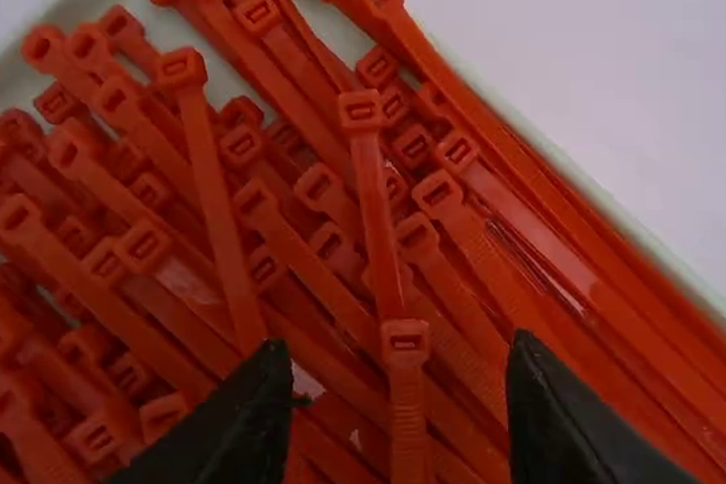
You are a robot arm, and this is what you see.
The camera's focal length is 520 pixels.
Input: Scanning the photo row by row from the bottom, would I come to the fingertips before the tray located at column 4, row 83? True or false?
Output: true
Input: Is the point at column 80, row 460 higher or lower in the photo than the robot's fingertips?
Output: lower
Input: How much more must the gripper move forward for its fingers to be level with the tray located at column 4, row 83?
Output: 0.048m
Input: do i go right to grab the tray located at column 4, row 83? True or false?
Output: false
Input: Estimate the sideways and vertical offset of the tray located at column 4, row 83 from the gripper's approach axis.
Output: left by 0.093m, then up by 0.038m
